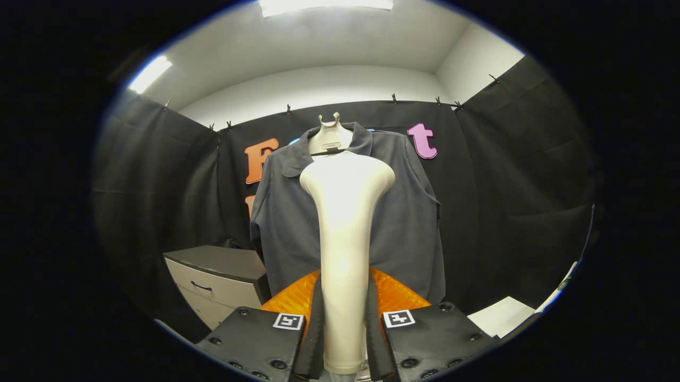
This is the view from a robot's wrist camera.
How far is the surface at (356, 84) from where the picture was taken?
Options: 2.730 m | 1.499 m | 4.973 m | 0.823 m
1.499 m
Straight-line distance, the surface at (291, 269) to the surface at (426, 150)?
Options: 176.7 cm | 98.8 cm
98.8 cm
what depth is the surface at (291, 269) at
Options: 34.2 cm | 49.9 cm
34.2 cm
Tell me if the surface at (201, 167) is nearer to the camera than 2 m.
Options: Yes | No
Yes
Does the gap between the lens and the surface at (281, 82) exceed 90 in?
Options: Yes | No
No
